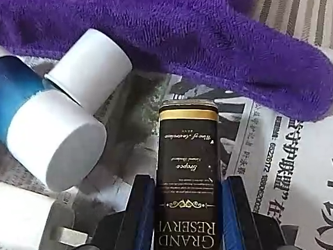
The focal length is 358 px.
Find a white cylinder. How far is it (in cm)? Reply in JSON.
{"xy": [94, 66], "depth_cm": 15.2}
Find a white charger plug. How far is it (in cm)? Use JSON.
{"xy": [23, 220], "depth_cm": 11.8}
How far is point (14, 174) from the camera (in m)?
0.156
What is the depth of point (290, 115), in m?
0.157
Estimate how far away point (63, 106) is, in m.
0.137
